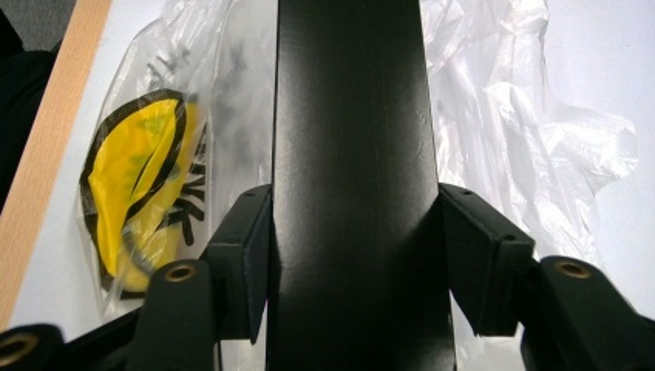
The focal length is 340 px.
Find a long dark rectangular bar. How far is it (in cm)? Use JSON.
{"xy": [360, 305], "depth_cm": 8.2}
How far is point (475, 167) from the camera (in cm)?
21.8
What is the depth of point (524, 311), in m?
0.07
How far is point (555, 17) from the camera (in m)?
0.30
